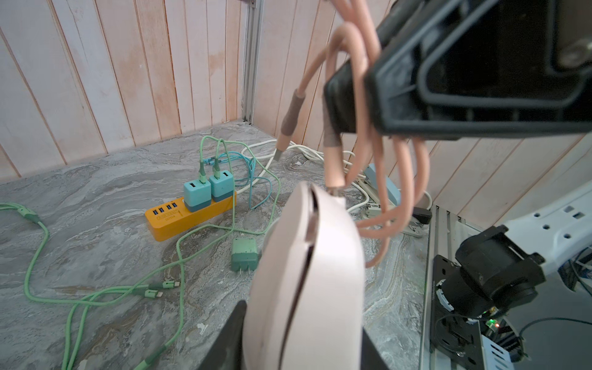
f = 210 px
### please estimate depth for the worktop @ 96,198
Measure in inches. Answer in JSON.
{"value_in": 15.0}

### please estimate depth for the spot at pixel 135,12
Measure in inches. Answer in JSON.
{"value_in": 17.5}

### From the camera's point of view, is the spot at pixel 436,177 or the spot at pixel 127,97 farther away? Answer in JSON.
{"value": "spot at pixel 436,177"}

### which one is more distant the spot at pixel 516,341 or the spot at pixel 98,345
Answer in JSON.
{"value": "spot at pixel 516,341"}

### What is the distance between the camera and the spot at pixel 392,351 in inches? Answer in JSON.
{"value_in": 11.4}

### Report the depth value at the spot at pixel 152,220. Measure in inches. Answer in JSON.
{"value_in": 13.1}

